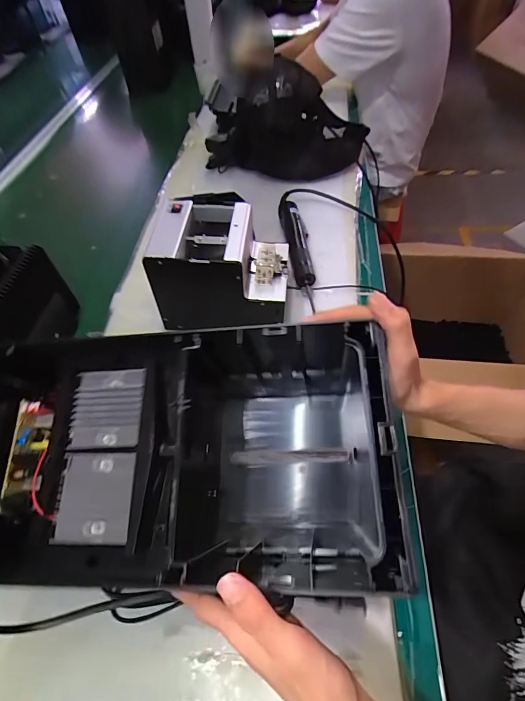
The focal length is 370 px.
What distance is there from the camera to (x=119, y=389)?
0.33 metres

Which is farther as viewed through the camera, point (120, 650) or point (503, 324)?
point (503, 324)

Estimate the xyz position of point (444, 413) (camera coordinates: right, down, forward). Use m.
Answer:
(0.165, 0.057, 0.335)

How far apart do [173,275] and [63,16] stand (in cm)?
205.9

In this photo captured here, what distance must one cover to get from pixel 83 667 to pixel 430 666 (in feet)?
1.02

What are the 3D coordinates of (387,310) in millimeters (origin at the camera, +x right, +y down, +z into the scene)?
(95, -30, 282)

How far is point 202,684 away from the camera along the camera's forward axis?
32.5cm

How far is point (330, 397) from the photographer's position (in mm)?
406

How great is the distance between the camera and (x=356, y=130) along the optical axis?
0.82m

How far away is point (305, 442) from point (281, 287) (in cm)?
22.6

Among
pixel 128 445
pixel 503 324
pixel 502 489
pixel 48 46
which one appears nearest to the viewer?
pixel 128 445

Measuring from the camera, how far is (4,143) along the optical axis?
152.4 centimetres

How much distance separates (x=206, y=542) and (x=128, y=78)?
135.1 cm

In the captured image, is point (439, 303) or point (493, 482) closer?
point (493, 482)

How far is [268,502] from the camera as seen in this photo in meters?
0.38

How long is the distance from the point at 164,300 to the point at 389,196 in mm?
1037

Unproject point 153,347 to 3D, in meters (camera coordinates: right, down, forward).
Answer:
(-0.096, -0.003, 0.325)

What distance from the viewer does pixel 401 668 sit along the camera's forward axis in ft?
1.10

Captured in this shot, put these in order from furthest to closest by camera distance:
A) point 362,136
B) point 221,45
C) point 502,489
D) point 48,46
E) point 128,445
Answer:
point 48,46 → point 221,45 → point 362,136 → point 502,489 → point 128,445

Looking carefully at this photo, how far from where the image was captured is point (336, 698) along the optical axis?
0.713 feet

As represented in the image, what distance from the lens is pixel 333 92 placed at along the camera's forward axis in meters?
1.01

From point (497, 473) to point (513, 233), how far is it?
1.77m
